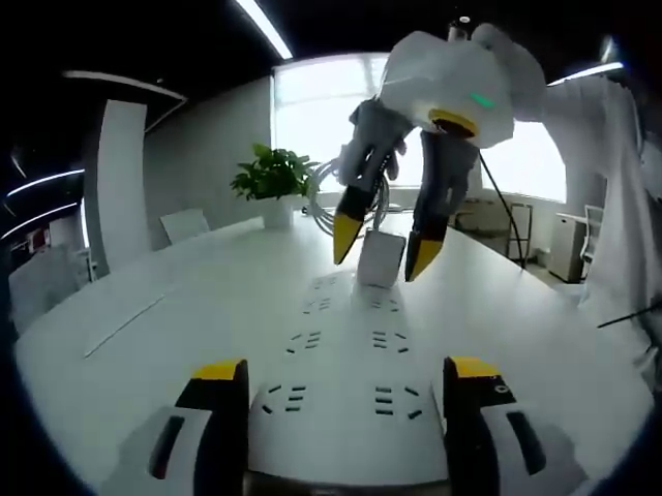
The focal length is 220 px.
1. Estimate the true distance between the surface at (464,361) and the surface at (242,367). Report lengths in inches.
4.4 in.
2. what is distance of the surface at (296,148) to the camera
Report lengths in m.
2.246 m.
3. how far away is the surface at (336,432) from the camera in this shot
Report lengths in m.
0.066 m.
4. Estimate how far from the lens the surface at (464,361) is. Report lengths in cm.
8.7 cm.
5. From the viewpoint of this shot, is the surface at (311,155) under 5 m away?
Yes.
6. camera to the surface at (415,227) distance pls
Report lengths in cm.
17.1 cm.
